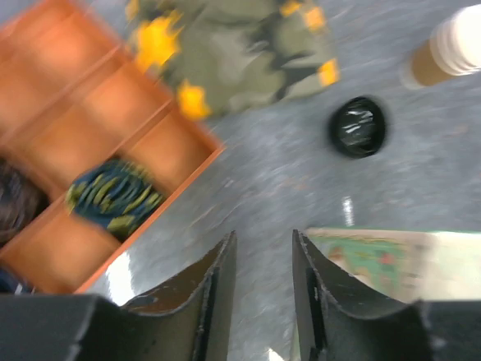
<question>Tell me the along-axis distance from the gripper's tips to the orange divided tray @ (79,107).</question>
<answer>Something like 26.2 cm.</answer>
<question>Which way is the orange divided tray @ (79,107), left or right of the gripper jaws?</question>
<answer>left</answer>
